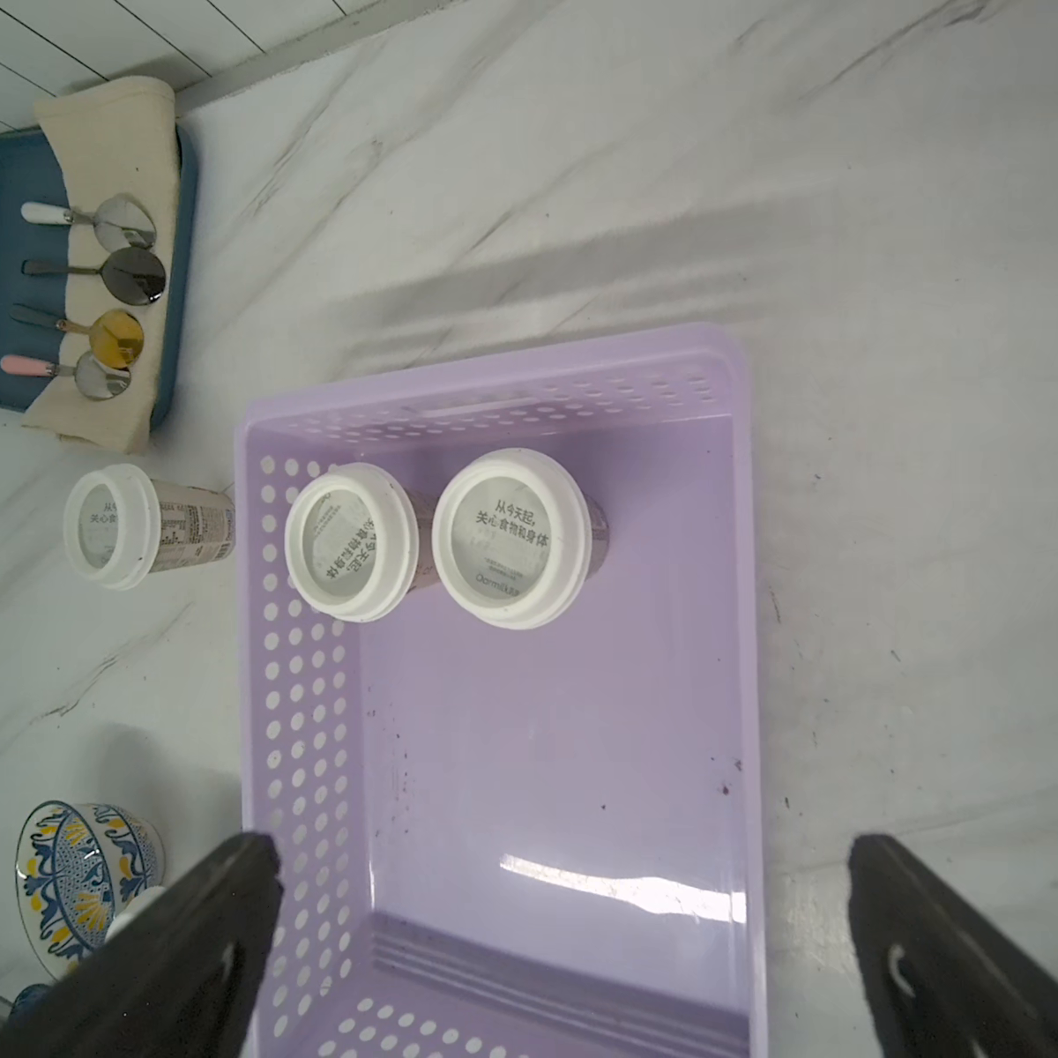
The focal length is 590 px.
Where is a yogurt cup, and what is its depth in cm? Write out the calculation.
Pixel: (517, 526)
Endpoints: (460, 603), (569, 473)
Span in pixels = sqrt((569 - 460)^2 + (603 - 473)^2) = 170 px
True span: about 7.0 cm
Distance from the camera = focal length * true span / span in pixels = 590 * 7.0 / 170 = 24.3 cm
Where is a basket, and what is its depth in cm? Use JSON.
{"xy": [505, 791], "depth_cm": 33.4}
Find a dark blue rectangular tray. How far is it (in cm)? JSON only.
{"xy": [11, 174], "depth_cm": 53.8}
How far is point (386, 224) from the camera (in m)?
0.370
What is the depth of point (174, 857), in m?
0.449
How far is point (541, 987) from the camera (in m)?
0.324
